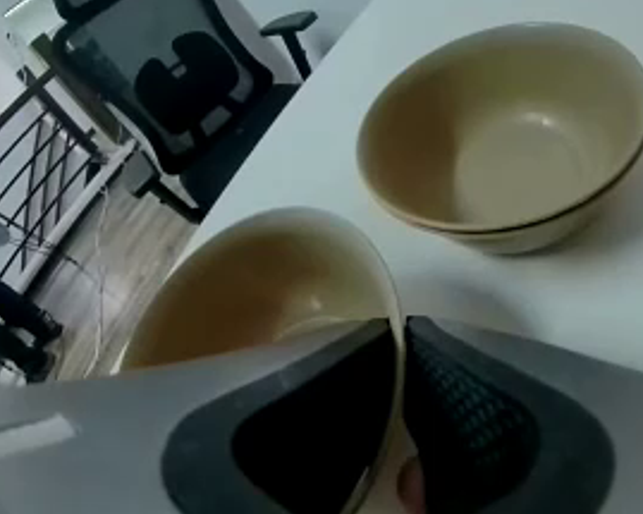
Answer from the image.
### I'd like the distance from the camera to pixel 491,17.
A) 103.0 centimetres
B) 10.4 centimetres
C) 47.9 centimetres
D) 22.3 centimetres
D)

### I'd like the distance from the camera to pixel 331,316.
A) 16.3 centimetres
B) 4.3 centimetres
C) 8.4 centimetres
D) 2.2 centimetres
A)

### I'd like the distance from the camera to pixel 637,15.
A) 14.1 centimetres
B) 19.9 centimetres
A)

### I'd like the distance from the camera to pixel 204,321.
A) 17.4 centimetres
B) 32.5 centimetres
A)

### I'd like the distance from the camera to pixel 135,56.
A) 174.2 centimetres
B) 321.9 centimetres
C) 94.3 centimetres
C)

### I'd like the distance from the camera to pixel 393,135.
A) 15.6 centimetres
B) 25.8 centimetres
A)

